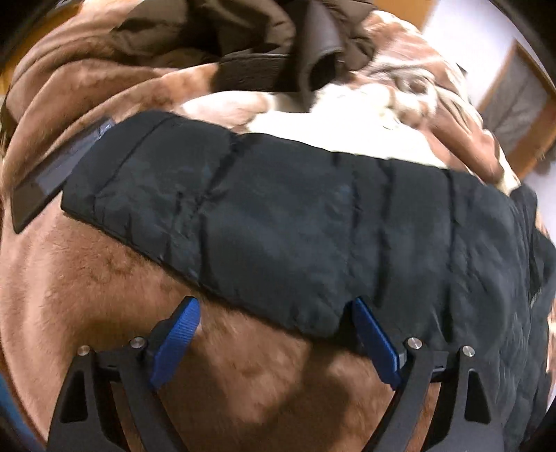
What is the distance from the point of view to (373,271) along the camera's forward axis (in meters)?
0.107

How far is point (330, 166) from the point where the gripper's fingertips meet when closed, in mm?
93

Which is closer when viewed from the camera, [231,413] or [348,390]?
[231,413]

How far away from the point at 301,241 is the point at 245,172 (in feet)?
0.176

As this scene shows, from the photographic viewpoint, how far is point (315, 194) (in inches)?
4.82

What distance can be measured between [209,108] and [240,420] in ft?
0.880

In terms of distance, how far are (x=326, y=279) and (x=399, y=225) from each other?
59mm

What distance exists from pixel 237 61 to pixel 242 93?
0.075 meters

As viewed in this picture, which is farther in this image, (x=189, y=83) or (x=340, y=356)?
(x=189, y=83)

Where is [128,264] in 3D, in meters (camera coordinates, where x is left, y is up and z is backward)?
(0.081, -0.014, -0.098)

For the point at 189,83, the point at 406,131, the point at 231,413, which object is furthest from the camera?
the point at 406,131

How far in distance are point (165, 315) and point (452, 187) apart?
21.2 cm

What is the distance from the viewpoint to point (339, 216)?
118 mm

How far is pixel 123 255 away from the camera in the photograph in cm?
9.9

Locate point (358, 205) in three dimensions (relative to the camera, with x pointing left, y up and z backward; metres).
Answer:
(-0.052, 0.020, -0.123)

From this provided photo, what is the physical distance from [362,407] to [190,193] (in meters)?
0.163

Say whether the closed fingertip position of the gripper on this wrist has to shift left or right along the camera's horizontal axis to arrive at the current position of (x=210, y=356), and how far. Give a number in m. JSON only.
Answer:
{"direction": "left", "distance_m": 0.031}

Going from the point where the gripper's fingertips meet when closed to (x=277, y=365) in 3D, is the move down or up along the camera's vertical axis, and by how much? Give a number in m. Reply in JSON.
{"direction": "down", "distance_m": 0.032}

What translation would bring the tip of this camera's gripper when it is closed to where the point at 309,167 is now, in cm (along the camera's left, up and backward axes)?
(-2.3, 8.1, -0.3)

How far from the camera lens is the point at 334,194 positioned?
0.125 m

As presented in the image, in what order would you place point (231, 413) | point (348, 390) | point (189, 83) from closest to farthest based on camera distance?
point (231, 413), point (348, 390), point (189, 83)

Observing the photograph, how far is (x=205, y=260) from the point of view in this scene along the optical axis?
0.100m

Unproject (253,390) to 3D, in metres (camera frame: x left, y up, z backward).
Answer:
(0.010, -0.074, -0.085)

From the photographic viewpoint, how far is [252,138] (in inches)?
5.56

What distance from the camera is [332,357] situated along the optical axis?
10.6cm

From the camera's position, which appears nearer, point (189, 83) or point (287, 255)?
point (287, 255)

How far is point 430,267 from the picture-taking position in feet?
0.335
